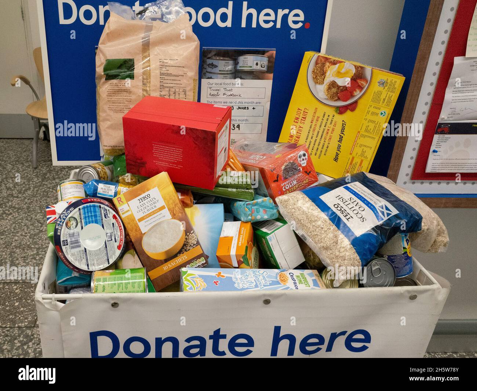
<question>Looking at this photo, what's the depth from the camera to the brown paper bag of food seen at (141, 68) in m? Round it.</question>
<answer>1.4</answer>
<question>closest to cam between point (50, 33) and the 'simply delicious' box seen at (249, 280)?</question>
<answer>'simply delicious' box seen at (249, 280)</answer>
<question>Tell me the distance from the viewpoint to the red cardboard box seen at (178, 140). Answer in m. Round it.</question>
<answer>1.2</answer>
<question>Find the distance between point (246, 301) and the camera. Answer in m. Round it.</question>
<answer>1.1</answer>
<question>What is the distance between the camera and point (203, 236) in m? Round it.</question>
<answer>1.3</answer>
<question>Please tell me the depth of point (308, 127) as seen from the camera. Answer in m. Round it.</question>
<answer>1.5</answer>
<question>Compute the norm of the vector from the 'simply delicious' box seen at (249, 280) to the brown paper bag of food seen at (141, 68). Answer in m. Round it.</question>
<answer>0.6</answer>
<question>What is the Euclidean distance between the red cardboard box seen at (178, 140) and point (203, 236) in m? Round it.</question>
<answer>0.2</answer>
